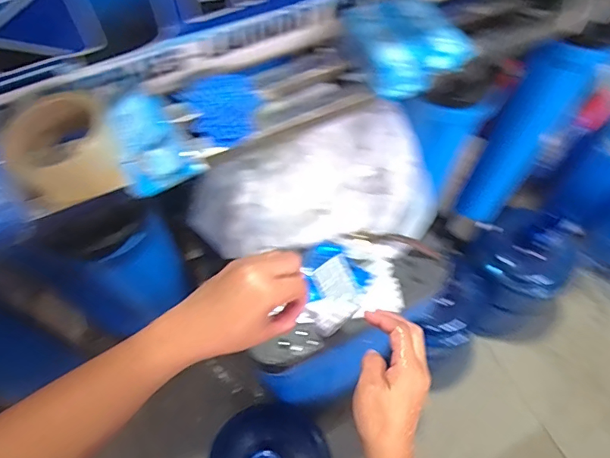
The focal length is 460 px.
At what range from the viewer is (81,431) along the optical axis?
1.256ft

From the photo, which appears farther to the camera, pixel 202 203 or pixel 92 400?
pixel 202 203

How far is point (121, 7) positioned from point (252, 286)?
0.294 meters

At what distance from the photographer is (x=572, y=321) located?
142.3 cm

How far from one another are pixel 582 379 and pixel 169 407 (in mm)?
1392

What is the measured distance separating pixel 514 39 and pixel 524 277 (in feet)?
2.472

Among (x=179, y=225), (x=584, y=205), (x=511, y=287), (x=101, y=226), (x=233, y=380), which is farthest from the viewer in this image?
(x=233, y=380)

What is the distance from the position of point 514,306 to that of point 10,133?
4.063 feet

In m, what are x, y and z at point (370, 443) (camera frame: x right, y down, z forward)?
(0.056, 0.184, 0.393)

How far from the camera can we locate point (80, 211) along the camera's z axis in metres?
0.454

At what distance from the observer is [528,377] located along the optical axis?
4.715ft

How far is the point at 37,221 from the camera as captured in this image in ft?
1.446

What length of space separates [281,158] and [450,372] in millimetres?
985

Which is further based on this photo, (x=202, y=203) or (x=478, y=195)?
(x=478, y=195)

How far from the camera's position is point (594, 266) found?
1409mm

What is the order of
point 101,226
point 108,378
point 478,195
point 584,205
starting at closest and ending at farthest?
point 108,378 → point 101,226 → point 478,195 → point 584,205

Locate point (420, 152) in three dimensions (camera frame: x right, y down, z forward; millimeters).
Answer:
(167, -110, 663)

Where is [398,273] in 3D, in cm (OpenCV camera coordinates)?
(13.8, 6.5, 67.3)

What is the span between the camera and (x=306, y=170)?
2.184 ft

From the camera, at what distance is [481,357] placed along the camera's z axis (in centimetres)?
150.8

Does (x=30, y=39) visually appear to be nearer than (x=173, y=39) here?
Yes

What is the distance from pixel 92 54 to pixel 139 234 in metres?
0.189

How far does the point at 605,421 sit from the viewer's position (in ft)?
4.327
